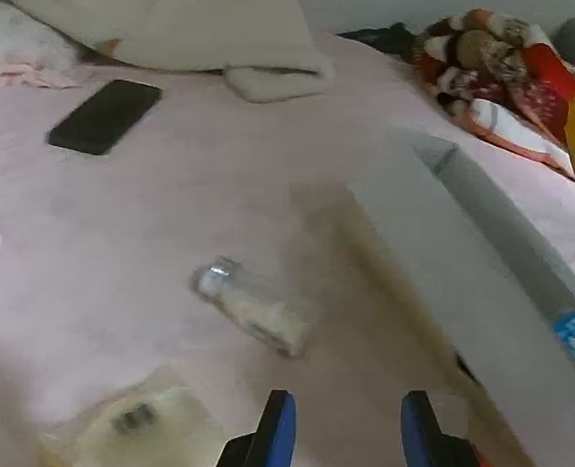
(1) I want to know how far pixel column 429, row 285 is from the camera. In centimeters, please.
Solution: 27.4
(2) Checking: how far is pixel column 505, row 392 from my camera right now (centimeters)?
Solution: 22.1
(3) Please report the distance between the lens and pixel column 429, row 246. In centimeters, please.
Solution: 27.6
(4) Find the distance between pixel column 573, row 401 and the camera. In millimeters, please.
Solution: 183
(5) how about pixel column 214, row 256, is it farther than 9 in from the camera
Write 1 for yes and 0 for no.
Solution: 1
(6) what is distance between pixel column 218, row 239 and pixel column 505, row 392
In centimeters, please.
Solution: 25.7
